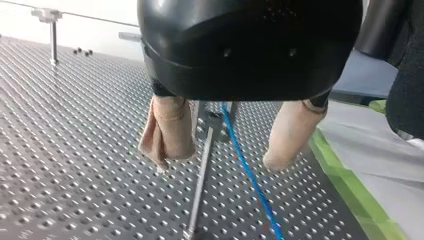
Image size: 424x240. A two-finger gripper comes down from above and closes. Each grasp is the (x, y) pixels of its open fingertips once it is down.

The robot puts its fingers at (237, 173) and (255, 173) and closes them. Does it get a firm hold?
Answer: Yes

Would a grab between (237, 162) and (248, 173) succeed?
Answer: No

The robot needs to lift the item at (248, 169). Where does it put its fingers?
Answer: [[238, 178], [258, 178]]

